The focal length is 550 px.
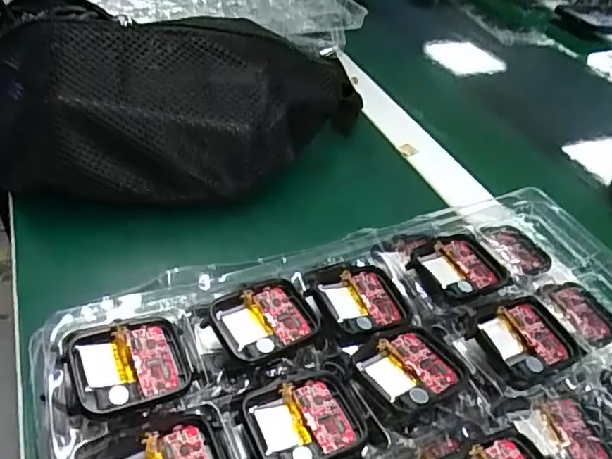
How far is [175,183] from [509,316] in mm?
212

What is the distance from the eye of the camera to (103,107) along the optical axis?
32.2 cm

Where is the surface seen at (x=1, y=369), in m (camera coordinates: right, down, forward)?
(-0.576, 0.266, 1.019)

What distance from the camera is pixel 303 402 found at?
22.0 cm

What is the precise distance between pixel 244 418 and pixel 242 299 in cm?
5.6

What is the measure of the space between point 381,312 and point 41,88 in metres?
0.240

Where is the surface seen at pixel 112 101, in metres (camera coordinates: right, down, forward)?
(-0.115, -0.077, 0.323)

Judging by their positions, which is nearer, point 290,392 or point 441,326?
point 290,392

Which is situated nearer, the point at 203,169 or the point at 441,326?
the point at 441,326

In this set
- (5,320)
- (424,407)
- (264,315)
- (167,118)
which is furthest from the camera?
(5,320)

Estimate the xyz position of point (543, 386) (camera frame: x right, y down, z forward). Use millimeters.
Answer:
(102, 67, 239)

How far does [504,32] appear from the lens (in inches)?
33.61

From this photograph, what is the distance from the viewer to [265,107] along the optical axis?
356 mm

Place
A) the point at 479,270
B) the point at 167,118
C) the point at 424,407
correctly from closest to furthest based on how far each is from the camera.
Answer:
the point at 424,407 → the point at 479,270 → the point at 167,118

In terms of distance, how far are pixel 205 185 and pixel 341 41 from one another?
0.260 m

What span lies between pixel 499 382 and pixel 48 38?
30.7 centimetres

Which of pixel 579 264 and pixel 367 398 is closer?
pixel 367 398

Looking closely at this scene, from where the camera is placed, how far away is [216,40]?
0.357m

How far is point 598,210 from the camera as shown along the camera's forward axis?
43.09 inches

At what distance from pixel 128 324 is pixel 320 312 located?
0.277ft

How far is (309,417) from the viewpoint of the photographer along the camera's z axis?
0.214 meters

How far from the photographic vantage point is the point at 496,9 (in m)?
0.901

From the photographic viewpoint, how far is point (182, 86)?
1.110 ft
